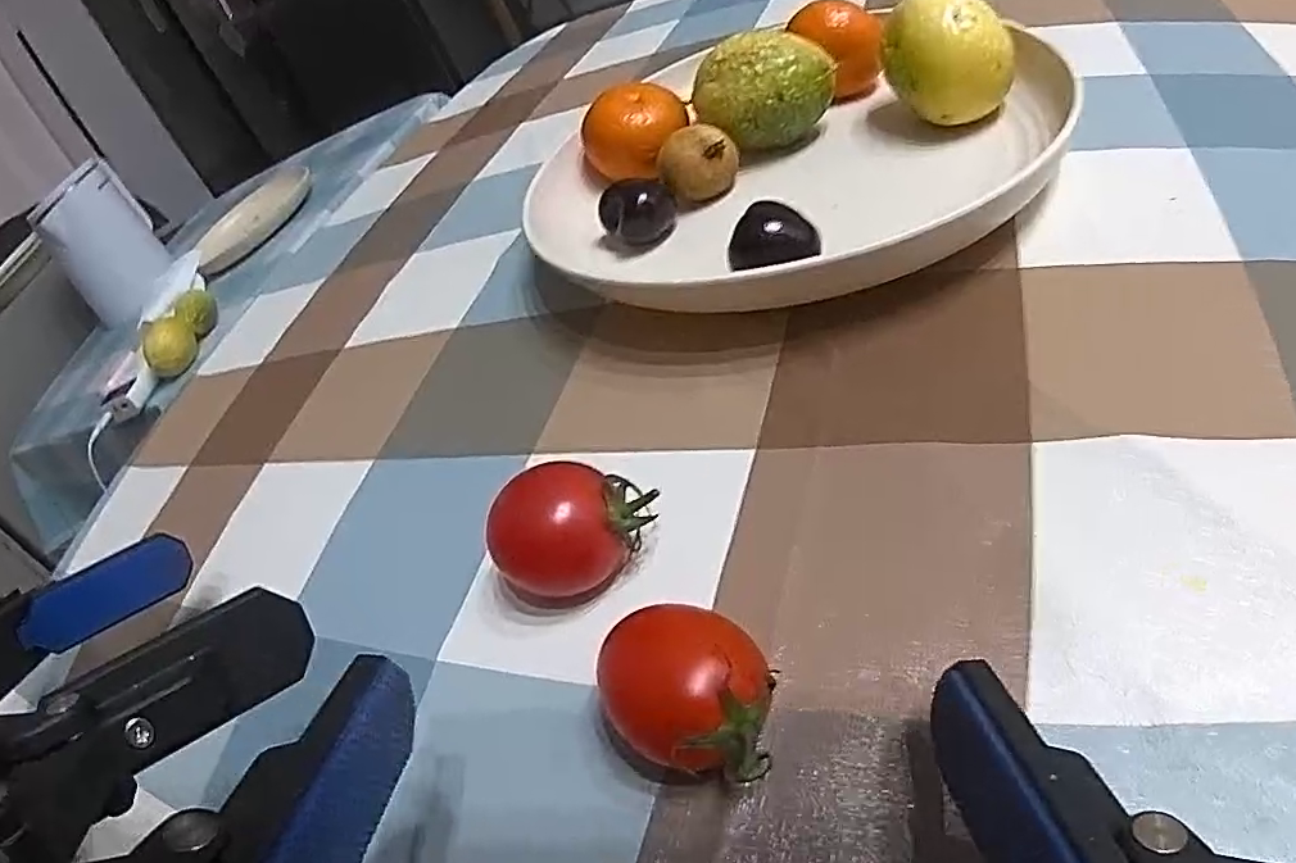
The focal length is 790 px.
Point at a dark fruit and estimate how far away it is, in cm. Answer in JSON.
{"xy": [771, 234], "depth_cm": 20.6}
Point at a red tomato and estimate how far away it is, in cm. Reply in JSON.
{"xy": [685, 685], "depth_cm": 12.6}
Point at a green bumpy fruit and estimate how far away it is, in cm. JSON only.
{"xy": [764, 83], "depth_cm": 24.7}
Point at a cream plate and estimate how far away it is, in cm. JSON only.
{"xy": [900, 194], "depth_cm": 23.2}
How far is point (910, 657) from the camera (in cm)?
13.9
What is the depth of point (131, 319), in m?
0.90
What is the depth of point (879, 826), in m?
0.12
